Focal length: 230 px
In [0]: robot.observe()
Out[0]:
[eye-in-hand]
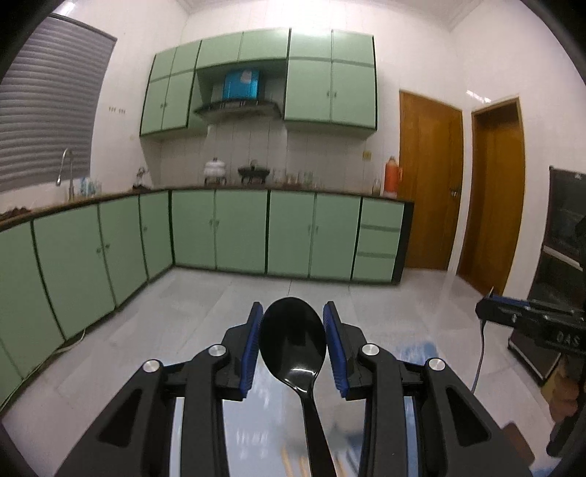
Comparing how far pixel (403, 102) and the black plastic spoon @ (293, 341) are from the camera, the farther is pixel (403, 102).
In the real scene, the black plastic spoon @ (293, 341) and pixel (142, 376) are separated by 0.07 m, point to point.
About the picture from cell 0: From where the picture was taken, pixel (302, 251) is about 1.85 m away.
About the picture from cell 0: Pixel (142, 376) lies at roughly 0.06 m from the camera.
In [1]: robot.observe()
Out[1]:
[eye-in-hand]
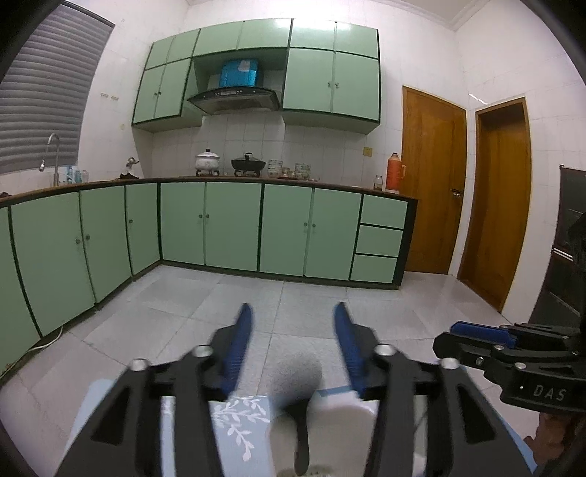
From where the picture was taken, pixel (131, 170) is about 1.71 m away.
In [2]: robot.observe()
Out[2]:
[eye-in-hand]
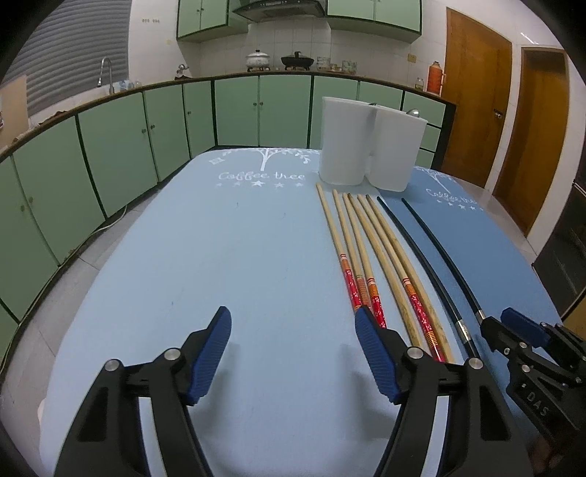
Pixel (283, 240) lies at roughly 0.21 m from the camera.
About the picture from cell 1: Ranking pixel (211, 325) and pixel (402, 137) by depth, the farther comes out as pixel (402, 137).
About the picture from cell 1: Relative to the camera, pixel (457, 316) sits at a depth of 1.36 m.
